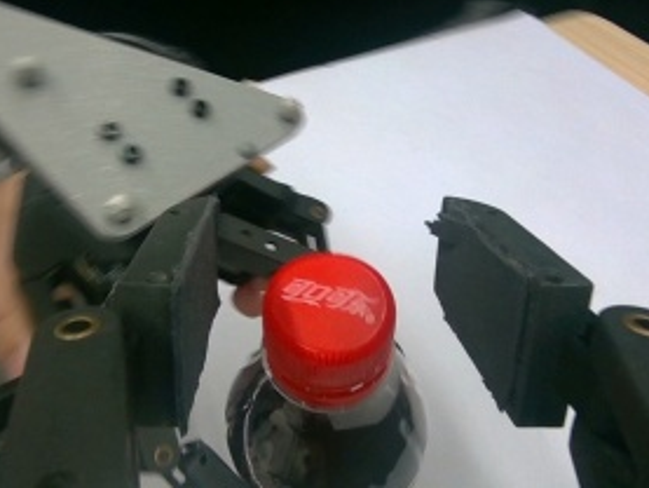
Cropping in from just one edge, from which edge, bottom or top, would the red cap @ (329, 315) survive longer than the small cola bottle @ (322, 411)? bottom
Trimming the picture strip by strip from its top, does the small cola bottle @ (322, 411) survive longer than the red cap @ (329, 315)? yes
